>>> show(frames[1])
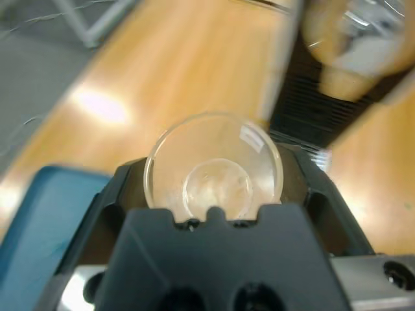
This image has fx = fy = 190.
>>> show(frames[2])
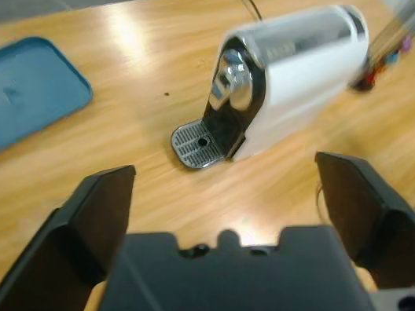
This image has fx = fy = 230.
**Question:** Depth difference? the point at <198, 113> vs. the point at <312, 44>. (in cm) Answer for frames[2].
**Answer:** Roughly 19 cm

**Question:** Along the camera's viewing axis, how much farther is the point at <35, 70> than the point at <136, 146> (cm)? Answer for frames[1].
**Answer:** Roughly 99 cm

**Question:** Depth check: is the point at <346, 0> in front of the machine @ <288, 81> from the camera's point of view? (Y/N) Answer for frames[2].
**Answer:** N

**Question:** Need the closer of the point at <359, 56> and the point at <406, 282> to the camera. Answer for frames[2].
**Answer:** The point at <406, 282>

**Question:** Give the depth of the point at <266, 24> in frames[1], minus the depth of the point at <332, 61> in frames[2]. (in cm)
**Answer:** 7 cm

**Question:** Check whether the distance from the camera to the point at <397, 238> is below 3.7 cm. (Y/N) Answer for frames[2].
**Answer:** N

